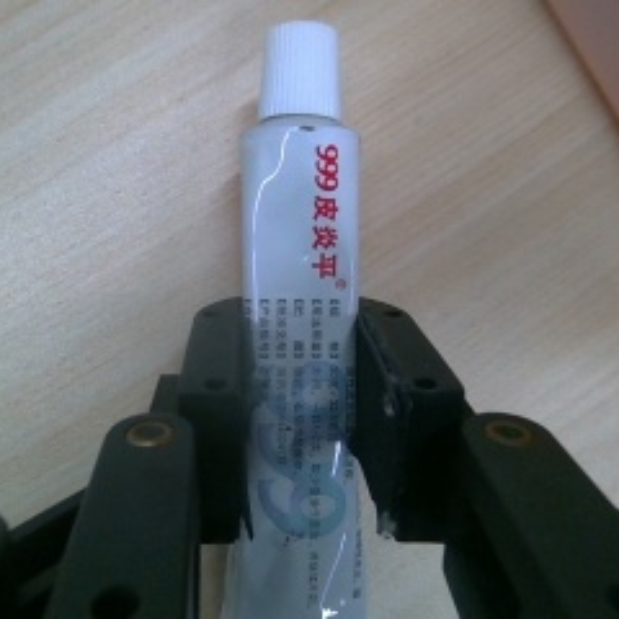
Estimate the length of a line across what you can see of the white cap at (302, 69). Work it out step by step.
Actual size ≈ 1.3 cm
Edges: (264, 69), (339, 69)
Apparent size = 339 - 264 = 75 px
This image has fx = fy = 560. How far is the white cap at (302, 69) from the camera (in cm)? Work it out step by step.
Distance = focal length * actual size / apparent size = 560 * 1.3 / 75 = 9.7 cm
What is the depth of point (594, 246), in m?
0.130
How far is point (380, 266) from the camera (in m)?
0.123
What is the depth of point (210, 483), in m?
0.076
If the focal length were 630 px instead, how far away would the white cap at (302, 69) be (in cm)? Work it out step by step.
Distance = focal length * actual size / apparent size = 630 * 1.3 / 75 = 10.9 cm
